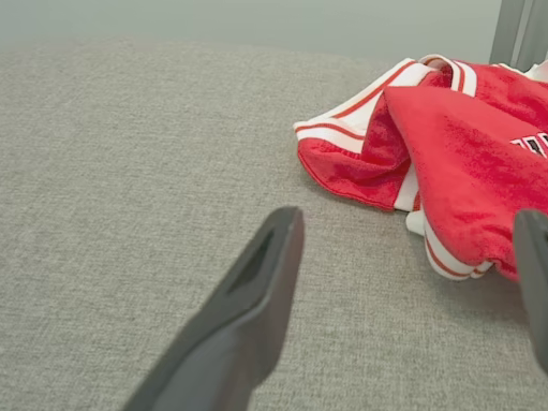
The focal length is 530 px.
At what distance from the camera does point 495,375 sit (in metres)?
0.185

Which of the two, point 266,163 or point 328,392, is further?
point 266,163

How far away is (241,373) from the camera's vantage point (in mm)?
79

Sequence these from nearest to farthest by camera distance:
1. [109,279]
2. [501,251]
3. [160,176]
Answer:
[501,251] < [109,279] < [160,176]

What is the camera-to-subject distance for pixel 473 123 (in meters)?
0.224

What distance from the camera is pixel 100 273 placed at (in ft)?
0.787

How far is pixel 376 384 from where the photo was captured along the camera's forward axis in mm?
188

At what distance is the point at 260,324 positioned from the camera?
0.085m

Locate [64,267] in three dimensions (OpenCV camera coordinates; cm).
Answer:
(-8.6, 2.6, 24.4)

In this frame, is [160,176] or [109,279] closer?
[109,279]

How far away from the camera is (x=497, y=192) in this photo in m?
0.204

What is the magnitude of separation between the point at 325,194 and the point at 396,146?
0.045 metres

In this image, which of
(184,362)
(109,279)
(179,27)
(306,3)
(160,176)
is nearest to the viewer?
(184,362)

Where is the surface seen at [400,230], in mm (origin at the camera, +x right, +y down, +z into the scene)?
(60, 12, 245)

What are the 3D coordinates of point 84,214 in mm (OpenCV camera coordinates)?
(-87, 4, 270)

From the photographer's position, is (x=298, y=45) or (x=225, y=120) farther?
(x=298, y=45)

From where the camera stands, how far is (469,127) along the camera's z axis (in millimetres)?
220

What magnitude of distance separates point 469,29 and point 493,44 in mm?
43

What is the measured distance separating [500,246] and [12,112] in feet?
1.012

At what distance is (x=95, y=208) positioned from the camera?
0.273 meters

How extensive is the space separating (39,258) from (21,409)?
7.2cm

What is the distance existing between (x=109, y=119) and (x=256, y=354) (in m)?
0.284

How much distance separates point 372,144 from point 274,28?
0.546 meters
